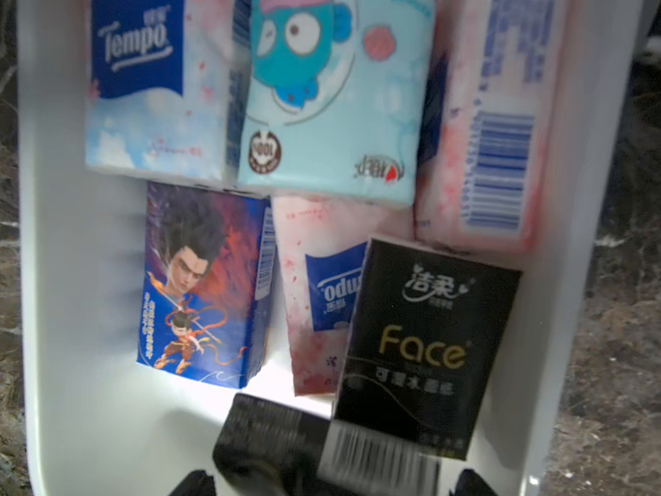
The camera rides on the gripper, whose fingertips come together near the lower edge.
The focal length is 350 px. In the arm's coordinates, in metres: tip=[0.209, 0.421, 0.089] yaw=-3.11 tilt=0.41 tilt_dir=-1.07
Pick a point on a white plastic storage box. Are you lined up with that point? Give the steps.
White plastic storage box: at (121, 425)
Going straight down, the gripper lands at: (336, 455)
Offset right in the picture ≈ -0.093 m
Offset up in the picture ≈ -0.011 m (as if seen from straight overhead; perspective puts the point's pixel above the landing spot)
Picture right, in the arm's axes = (cos(yaw), sin(yaw)) = (cos(-3.11), sin(-3.11)) = (-1.000, -0.032)
Picture up, in the arm's axes = (-sin(yaw), cos(yaw)) = (0.032, -1.000)
Move = offset right · picture right + offset up · picture up = -0.093 · (-1.000, -0.032) + (-0.011) · (0.032, -1.000) = (0.093, 0.014) m
Target = tip + move = (0.209, 0.421) + (0.093, 0.014) = (0.302, 0.435) m
Length of the move = √(0.093² + 0.014²) = 0.094 m
Lined up (within 0.02 m)? 0.094 ≥ 0.02, so no
